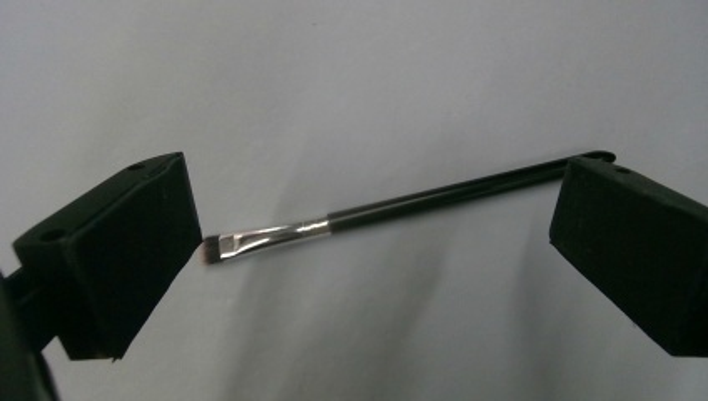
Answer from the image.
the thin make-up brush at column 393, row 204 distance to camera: 13.0 cm
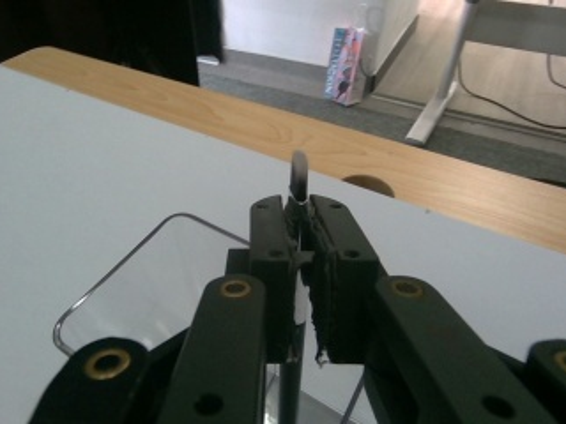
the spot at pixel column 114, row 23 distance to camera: 135.6 cm
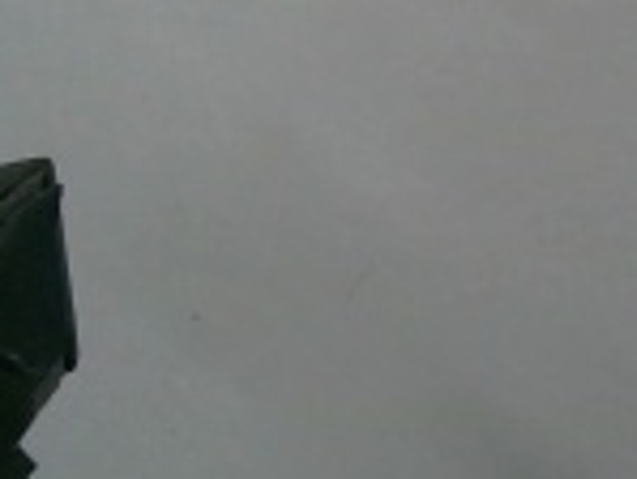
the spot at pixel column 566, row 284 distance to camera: 17.7 cm
